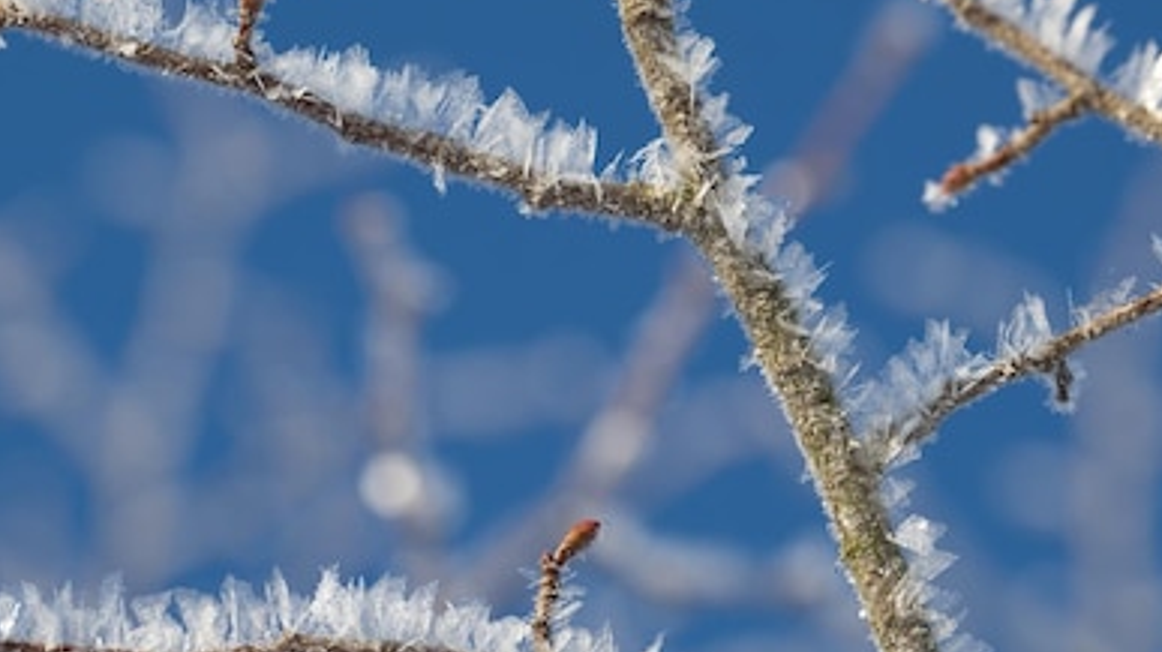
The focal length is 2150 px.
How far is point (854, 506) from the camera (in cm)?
19.6
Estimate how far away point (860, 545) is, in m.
0.196
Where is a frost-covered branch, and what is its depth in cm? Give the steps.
Position in the image: (1001, 148)
Edge pixels: (926, 202), (1082, 97)
Size in the image = √((1082 − 926)² + (202 − 97)²) = 188 px
Real size ≈ 1.9 cm
Depth = focal length × real size ÷ size in the image = 2150 × 1.9 ÷ 188 = 21.7 cm
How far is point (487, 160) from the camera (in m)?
0.199
